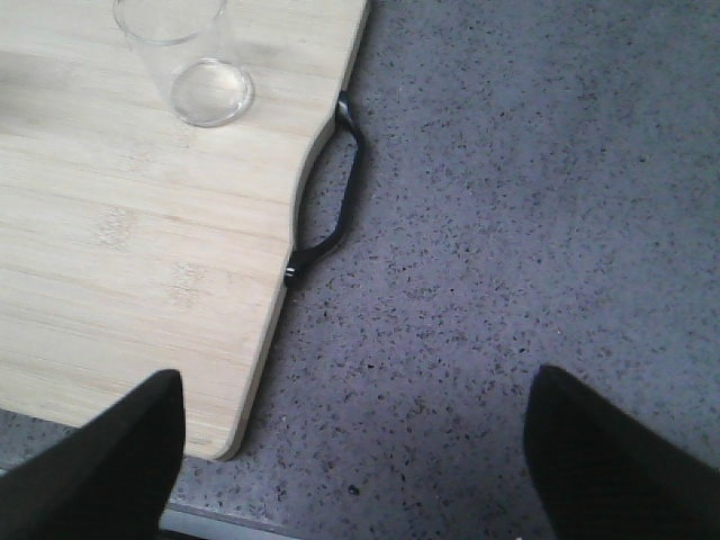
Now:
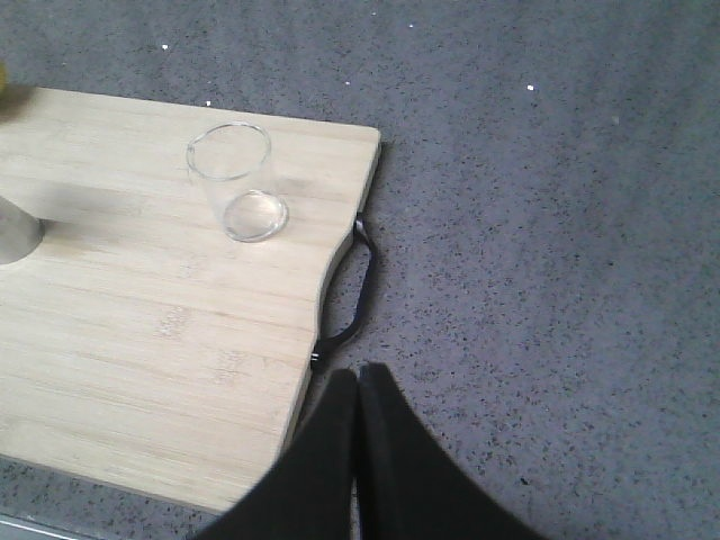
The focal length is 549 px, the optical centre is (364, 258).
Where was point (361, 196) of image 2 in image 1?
[345, 69]
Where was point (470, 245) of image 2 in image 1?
[477, 135]
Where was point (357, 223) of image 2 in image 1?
[340, 105]
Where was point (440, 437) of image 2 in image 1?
[436, 363]
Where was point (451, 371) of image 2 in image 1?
[450, 288]
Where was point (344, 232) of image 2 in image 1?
[324, 117]
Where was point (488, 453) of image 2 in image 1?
[491, 382]
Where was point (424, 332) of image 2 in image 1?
[420, 241]
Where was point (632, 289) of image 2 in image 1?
[665, 191]
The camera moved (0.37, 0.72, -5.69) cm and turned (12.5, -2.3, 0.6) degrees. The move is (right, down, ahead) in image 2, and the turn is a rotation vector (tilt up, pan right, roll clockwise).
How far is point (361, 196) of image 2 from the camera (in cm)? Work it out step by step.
In image 1: (345, 69)
Lens distortion: small
Corrected for the turn = (345, 69) rotated by (-12.5, 2.3, -0.6) degrees = (366, 196)
Disparity in x = 366 − 361 = 5 px, too small to triangulate
Depth by eye ≈ 37.3 cm
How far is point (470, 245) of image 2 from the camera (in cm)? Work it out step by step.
In image 1: (477, 135)
Lens distortion: small
Corrected for the turn = (477, 135) rotated by (-12.5, 2.3, -0.6) degrees = (497, 255)
Disparity in x = 497 − 470 = 27 px
Pixels from centre = 497 − 364 = 133 px
Depth = (focal length × move right − pixels from centre × move ahead) / disparity = (549 × 0.37 − 133 × (-5.69)) / 27 = (203.13 − (-756.77)) / 27 = 959.9 / 27 = 35.6 cm
